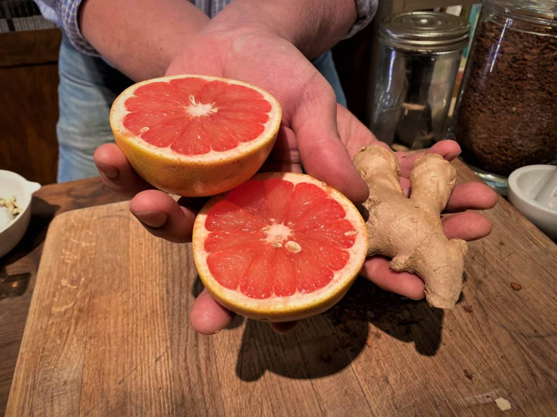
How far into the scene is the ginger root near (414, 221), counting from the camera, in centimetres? 34.8cm.
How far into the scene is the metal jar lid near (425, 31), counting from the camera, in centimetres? 51.6cm.
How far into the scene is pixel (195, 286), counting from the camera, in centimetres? 41.1cm.
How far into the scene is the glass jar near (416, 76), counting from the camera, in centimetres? 56.4cm.
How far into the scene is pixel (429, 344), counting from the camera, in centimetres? 36.9cm.
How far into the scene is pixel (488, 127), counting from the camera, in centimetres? 49.0cm.
